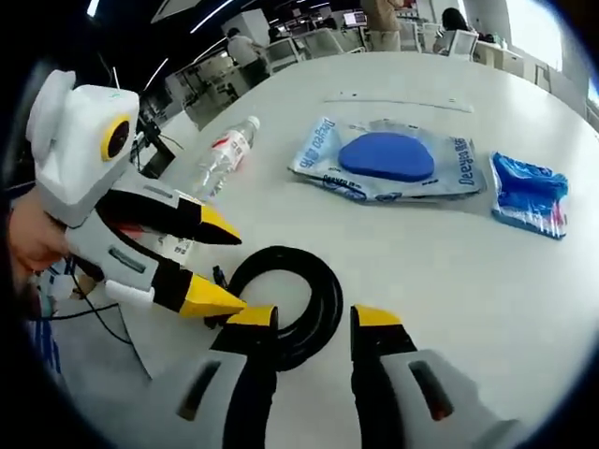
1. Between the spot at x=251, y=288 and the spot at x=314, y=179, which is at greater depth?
The spot at x=314, y=179
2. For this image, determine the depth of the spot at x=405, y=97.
287 millimeters
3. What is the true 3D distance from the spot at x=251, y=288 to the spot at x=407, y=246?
145 millimeters
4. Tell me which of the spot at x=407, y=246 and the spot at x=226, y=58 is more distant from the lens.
The spot at x=226, y=58
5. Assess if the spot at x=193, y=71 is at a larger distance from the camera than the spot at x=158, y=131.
Yes
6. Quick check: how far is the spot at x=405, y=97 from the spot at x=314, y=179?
261 millimeters
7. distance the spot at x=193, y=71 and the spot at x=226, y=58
1038 millimeters
